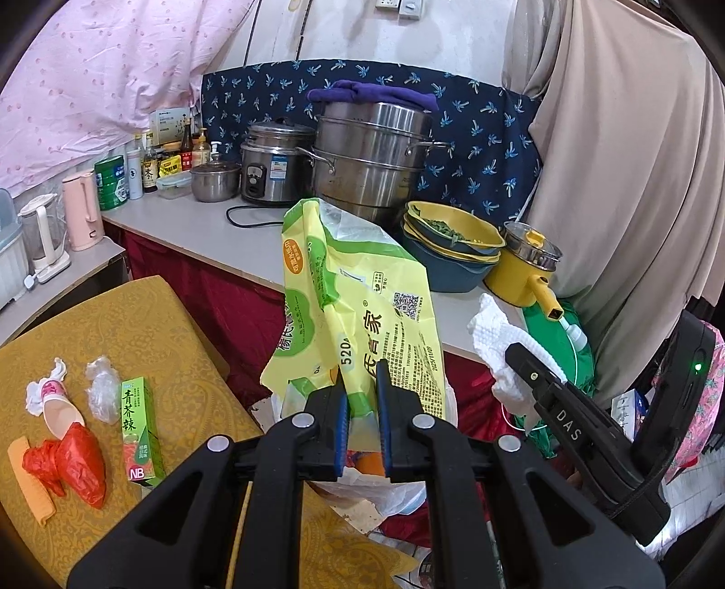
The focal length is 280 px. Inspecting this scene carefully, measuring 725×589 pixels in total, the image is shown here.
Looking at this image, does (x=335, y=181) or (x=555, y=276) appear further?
(x=555, y=276)

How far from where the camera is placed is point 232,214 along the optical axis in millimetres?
731

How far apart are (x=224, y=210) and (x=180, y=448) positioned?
711 millimetres

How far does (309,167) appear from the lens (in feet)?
2.66

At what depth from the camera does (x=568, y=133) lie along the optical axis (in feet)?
1.73

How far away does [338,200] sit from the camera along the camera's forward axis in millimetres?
625

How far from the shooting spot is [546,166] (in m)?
0.61

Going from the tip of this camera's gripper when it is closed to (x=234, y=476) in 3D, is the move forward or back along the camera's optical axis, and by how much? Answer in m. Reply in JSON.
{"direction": "back", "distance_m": 0.073}

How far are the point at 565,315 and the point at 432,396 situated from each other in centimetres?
95.1

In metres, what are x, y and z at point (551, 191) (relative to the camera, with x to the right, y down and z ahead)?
(0.541, -0.295, 0.632)

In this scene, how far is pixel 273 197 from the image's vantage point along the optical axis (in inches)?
31.21

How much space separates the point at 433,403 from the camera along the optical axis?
129 mm

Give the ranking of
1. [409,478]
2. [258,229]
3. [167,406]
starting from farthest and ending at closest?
[258,229] → [167,406] → [409,478]

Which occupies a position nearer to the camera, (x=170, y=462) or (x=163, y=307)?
(x=170, y=462)

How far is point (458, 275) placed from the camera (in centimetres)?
55.4

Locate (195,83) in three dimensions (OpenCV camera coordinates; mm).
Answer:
(-773, -968, 825)

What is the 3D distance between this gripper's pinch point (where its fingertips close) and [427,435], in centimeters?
6.4

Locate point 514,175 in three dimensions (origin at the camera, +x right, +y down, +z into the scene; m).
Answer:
(0.449, -0.354, 0.688)

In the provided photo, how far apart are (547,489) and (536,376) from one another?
124 millimetres

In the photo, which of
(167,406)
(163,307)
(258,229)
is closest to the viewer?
(167,406)

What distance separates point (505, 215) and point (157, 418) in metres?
0.94

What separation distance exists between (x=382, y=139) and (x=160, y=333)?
0.57m

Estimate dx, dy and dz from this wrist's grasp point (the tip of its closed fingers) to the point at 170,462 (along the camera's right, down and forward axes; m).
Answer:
(-0.230, 0.165, 0.096)

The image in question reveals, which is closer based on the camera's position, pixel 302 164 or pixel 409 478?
pixel 409 478

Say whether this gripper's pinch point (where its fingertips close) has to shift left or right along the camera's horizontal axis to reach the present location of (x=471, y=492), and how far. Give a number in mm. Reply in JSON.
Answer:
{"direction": "right", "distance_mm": 24}

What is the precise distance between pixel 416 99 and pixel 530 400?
1.977 ft

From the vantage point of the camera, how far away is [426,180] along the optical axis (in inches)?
36.54
